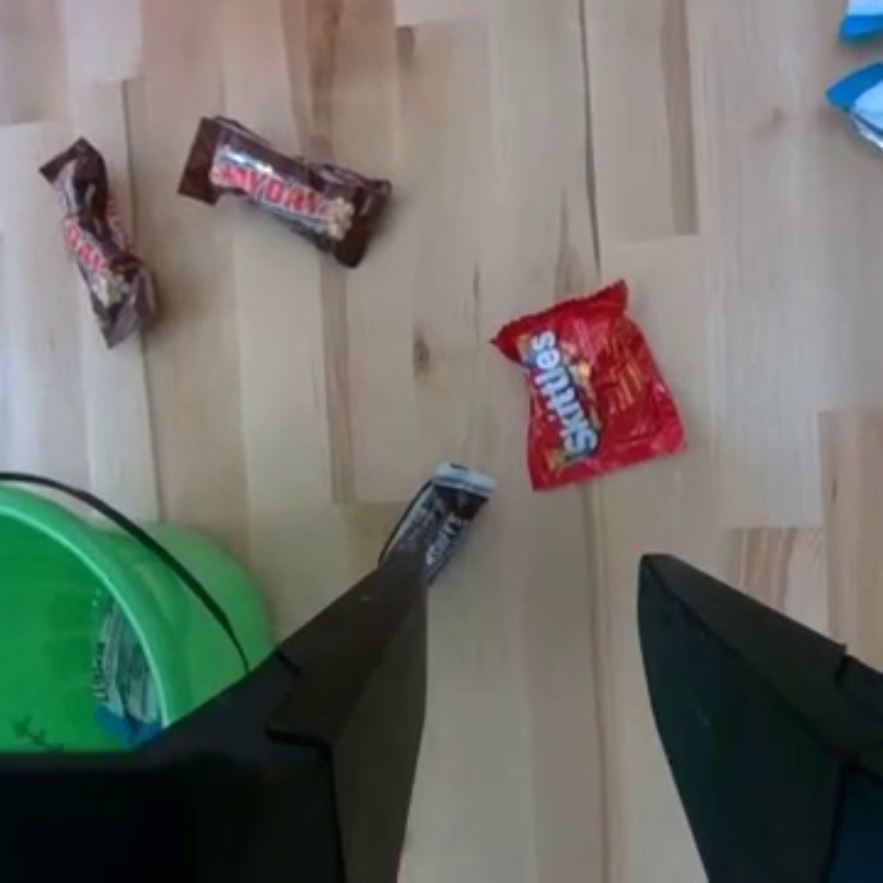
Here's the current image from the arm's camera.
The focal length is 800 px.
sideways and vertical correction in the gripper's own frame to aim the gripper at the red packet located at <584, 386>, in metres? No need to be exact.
Right by 0.04 m, then down by 0.04 m

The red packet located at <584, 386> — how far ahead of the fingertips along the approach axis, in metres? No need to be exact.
0.23 m

